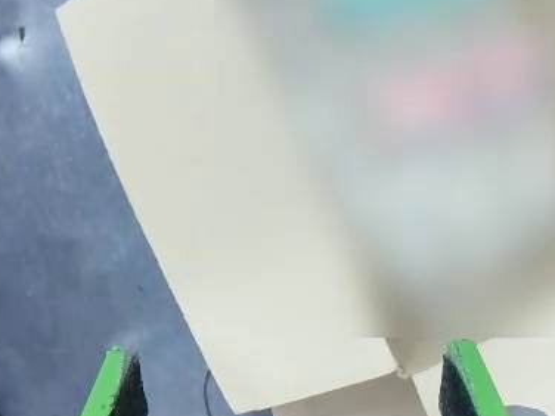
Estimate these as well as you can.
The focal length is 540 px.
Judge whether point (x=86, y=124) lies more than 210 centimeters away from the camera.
no

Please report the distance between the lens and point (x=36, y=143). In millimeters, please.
roughly 1301 millimeters

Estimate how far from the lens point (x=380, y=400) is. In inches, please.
roughly 20.5 inches

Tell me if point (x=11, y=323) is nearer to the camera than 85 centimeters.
no

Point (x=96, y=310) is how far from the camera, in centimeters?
roughly 133.9 centimeters

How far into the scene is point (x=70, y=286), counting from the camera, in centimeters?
roughly 133.3 centimeters

